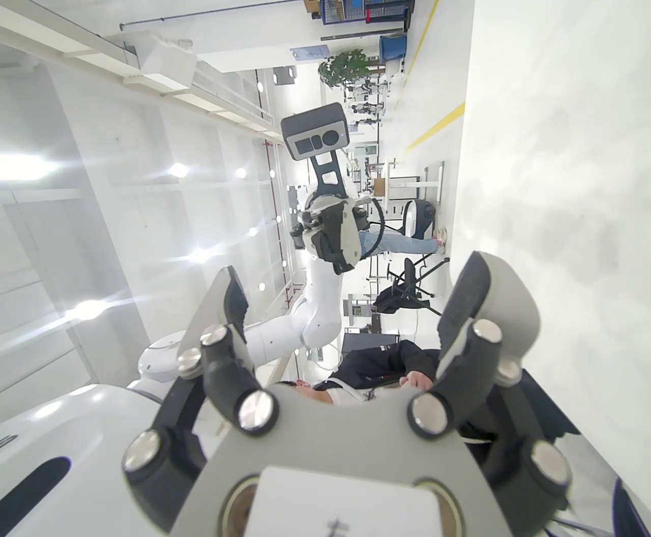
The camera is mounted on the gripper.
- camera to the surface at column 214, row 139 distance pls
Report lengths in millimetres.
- Around 5034 mm
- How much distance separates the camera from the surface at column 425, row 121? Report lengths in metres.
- Around 3.195 m
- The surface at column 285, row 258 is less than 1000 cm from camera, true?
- Yes
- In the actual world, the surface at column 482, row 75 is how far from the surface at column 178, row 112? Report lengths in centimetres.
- Around 580.4 cm
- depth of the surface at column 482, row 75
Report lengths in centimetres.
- Around 37.8 cm
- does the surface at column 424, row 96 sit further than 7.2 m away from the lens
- No
